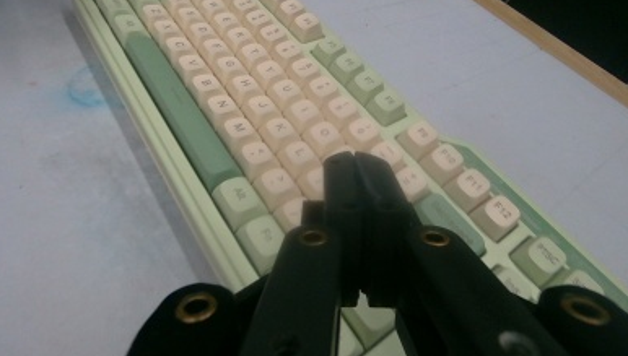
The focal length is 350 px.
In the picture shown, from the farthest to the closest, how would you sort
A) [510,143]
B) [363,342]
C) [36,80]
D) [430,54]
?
[430,54] → [510,143] → [36,80] → [363,342]

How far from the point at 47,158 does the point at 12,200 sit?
2.7 centimetres

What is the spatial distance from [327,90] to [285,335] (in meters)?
0.171

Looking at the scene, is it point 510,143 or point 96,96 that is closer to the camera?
point 96,96

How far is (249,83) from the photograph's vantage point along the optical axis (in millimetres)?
202

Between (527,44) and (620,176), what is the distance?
17.1 centimetres

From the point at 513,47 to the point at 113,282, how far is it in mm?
393

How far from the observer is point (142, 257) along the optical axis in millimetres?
164

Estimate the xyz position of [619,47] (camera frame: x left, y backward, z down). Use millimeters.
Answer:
(-1155, -1285, -493)

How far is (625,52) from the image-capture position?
1.270 m

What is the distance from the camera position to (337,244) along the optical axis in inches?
2.76

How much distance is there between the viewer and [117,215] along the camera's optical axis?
0.571ft

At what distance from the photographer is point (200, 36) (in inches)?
8.66

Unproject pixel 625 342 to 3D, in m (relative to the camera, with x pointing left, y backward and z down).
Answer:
(-0.046, -0.051, 0.024)

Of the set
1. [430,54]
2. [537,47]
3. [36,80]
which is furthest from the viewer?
[537,47]

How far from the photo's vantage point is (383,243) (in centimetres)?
7.7

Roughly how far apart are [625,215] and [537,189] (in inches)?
2.60

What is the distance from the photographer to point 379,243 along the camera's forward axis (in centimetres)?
7.7

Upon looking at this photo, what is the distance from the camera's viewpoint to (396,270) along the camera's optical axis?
0.078 meters

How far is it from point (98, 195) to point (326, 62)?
14.9 centimetres

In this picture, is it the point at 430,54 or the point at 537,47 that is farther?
the point at 537,47

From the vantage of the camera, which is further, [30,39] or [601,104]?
[601,104]

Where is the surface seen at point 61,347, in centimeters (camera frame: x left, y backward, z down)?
(9.7, -13.9, 6.5)
